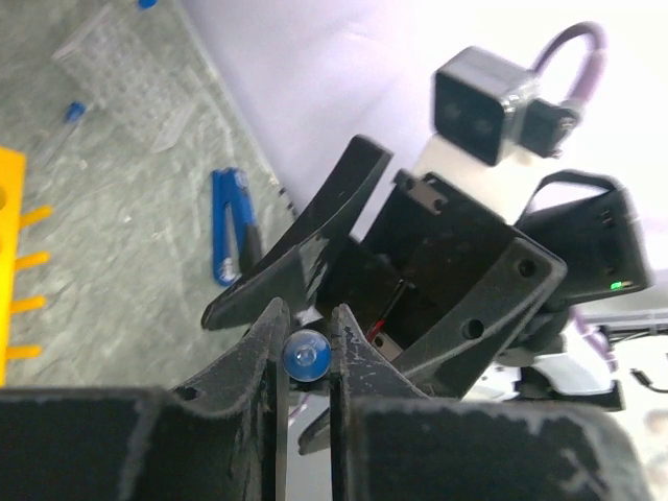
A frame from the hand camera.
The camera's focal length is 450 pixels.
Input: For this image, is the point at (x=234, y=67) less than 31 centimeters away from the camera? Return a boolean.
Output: False
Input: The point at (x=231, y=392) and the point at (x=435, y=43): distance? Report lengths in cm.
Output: Roughly 59.4 centimeters.
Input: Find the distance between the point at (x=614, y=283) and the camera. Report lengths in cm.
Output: Roughly 24.7 centimeters.
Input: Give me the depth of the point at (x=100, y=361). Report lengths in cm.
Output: Roughly 42.0 centimeters.
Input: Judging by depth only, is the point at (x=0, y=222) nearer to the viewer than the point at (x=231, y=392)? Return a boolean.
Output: False
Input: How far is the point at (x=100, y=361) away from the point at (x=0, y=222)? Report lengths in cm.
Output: Roughly 18.4 centimeters.
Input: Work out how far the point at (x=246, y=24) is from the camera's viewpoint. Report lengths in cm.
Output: Roughly 62.7 centimeters.
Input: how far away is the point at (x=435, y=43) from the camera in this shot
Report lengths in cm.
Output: Roughly 57.3 centimeters.
